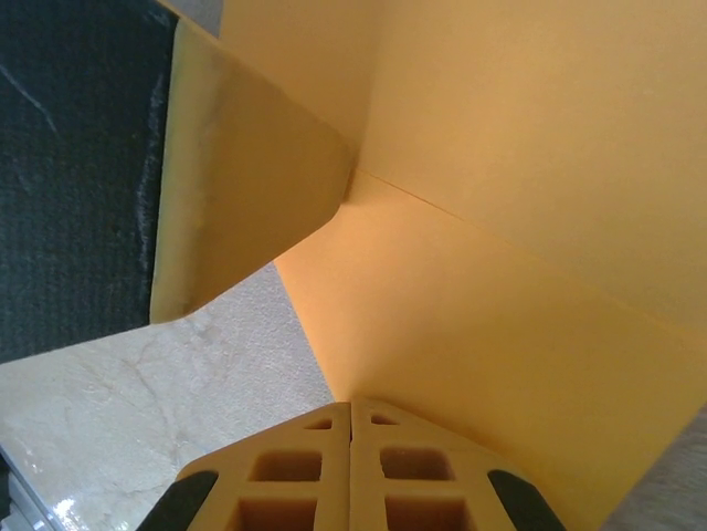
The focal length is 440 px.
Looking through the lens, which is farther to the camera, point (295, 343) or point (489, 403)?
point (295, 343)

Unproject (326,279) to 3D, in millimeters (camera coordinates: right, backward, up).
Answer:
(-5, -90, -3)

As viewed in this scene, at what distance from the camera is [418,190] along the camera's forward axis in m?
0.075

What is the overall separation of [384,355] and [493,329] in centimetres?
2.3

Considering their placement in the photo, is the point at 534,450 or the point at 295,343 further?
the point at 295,343

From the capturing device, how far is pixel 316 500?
2.26 inches

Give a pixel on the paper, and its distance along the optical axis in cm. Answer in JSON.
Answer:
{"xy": [497, 278], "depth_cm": 7.0}

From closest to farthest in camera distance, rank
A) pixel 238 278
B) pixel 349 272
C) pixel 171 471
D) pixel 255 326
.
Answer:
pixel 238 278
pixel 349 272
pixel 255 326
pixel 171 471

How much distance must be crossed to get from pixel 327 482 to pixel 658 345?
5.0 cm

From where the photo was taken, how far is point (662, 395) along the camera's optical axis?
6.1 centimetres

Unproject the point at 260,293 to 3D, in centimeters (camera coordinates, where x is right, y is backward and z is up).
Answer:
(-2.1, -10.2, -0.7)

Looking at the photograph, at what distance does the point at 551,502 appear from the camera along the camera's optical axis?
0.074 meters

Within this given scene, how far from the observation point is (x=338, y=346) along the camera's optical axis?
92 millimetres

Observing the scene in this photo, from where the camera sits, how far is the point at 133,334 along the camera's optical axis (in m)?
0.139

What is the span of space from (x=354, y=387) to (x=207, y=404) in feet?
0.183

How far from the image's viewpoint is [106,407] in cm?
16.4

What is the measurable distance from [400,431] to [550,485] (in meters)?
0.027

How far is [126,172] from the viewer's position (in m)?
0.045
